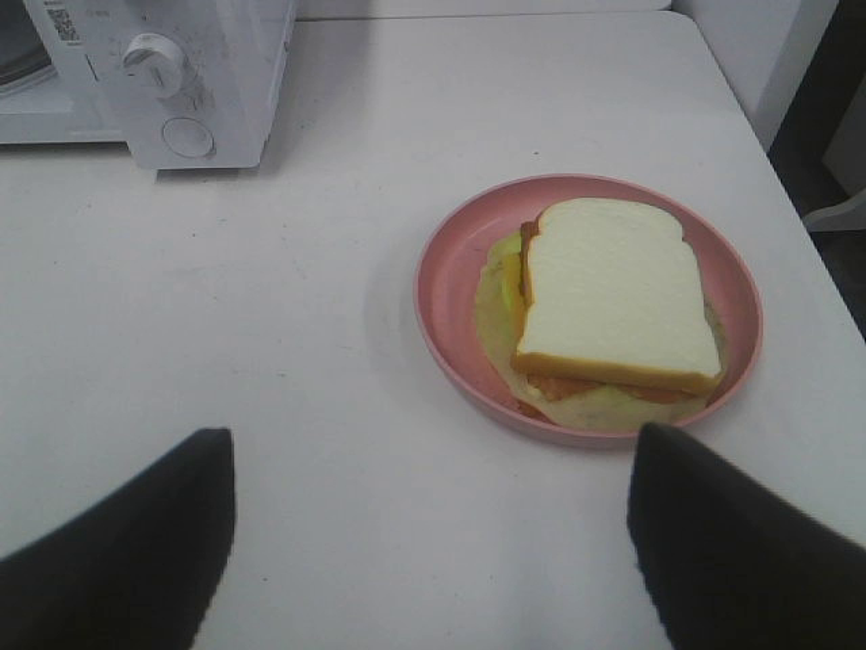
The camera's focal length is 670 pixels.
Operator: How much reach is still needed along the approach axis to get level with the sandwich at (616,290)? Report lengths in centimeters.
Robot: 26.0cm in the pointing direction.
Operator: Is it a move to the right to line the TCP up with the sandwich at (616,290)? Reply YES or NO.
Robot: YES.
Operator: What's the distance between the gripper's fingertips and the round pink plate at (447,327)? Report lengths in centimeters.
Robot: Something like 30.6cm.
